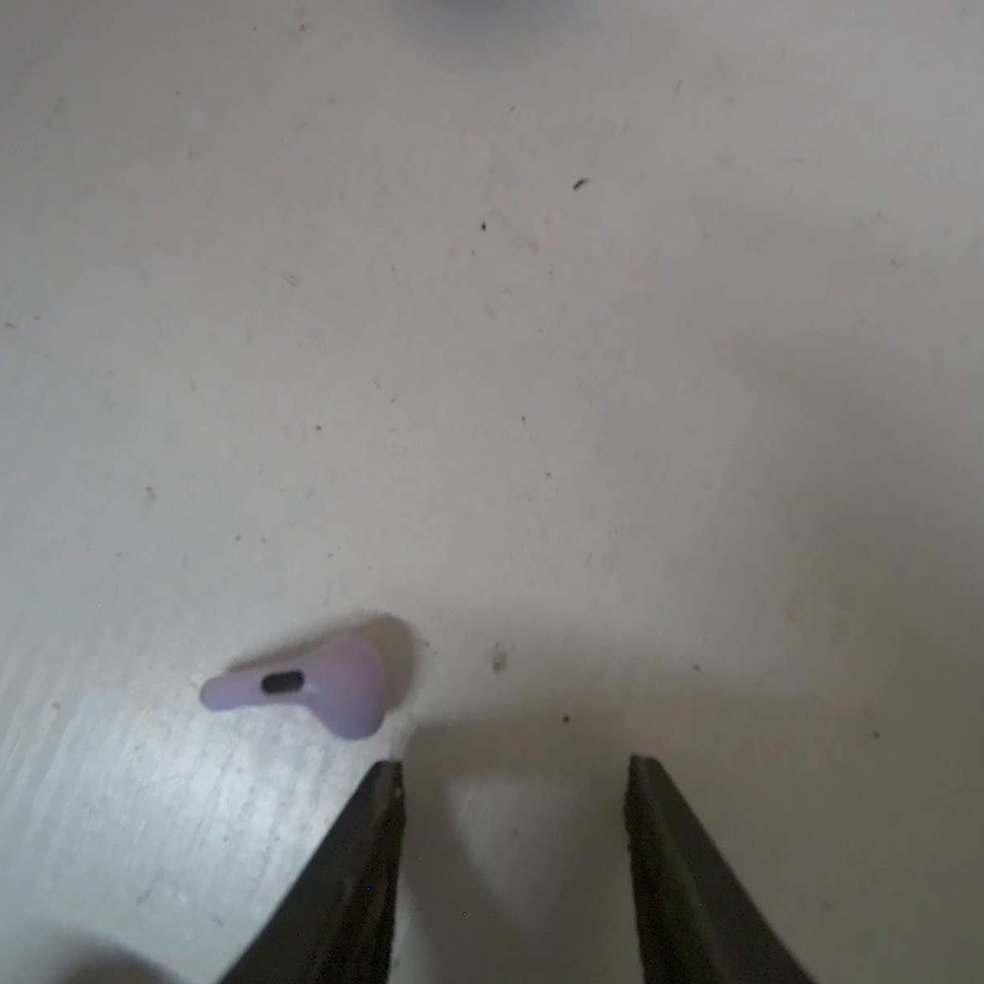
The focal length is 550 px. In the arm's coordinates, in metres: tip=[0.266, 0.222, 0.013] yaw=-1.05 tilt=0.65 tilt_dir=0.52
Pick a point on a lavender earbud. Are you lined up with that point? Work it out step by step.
Lavender earbud: pixel (333, 678)
Spot straight below the gripper: (508, 783)
Gap right in the picture ≈ -0.031 m
Gap up in the picture ≈ 0.018 m
Picture right, in the arm's axes = (cos(yaw), sin(yaw)) = (cos(-1.05), sin(-1.05)) = (0.498, -0.867)
Picture up, in the arm's axes = (-sin(yaw), cos(yaw)) = (0.867, 0.498)
Move = gap right × picture right + gap up × picture up = -0.031 × (0.498, -0.867) + 0.018 × (0.867, 0.498) = (0.000, 0.036) m
Target = tip + move = (0.266, 0.222) + (0.000, 0.036) = (0.266, 0.258) m
Distance to move = √(0.000² + 0.036²) = 0.036 m
Lined up (within 0.02 m)? 0.036 ≥ 0.02, so no
